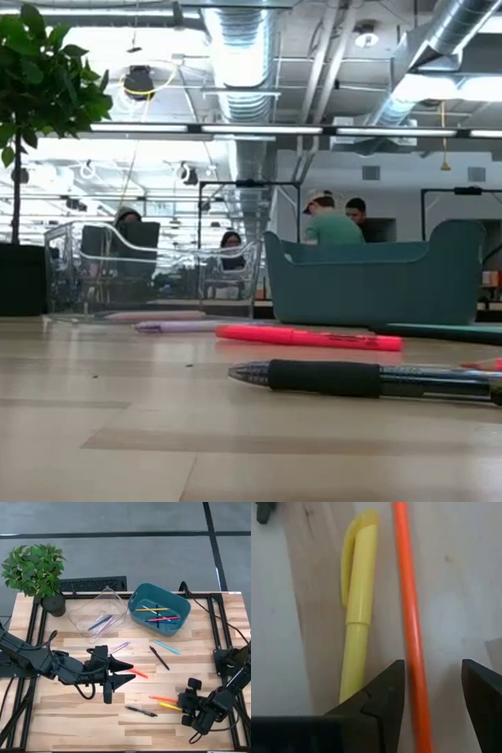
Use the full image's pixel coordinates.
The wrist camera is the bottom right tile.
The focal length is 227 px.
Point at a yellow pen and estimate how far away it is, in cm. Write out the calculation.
Pixel: (357, 599)
Edge pixels: (343, 605), (372, 608)
Size in pixels = sqrt((372 - 343)**2 + (608 - 605)**2) = 29 px
Actual size ~ 1.5 cm
Depth = focal length * actual size / size in pixels = 227 * 1.5 / 29 = 11.7 cm
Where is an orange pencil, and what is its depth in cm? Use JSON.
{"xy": [410, 606], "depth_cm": 11.6}
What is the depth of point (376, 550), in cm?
12.0
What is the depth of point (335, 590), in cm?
11.6
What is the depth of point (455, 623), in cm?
12.0
